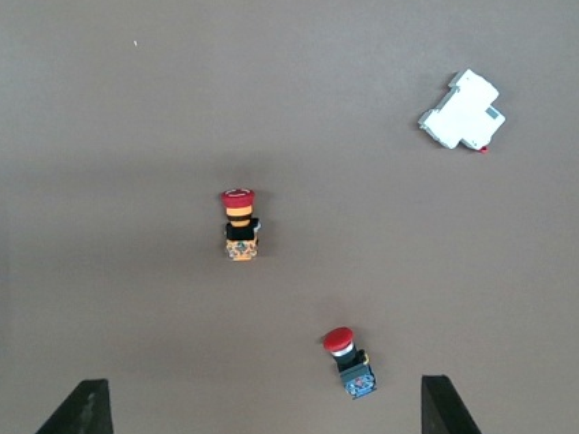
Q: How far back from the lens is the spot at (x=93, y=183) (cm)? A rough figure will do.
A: ~62 centimetres.
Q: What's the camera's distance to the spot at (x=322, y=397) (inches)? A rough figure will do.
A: ~26 inches.
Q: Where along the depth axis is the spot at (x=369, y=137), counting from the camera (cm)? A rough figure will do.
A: ~60 centimetres.
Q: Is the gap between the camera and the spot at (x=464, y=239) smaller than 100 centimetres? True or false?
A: True.
